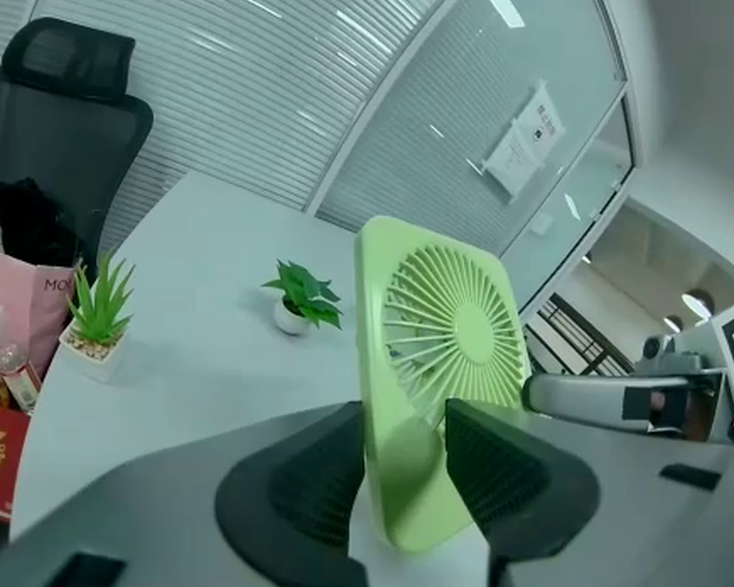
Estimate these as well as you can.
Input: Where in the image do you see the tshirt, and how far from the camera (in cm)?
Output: not in frame
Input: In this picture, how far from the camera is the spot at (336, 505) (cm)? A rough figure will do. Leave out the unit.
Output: 8
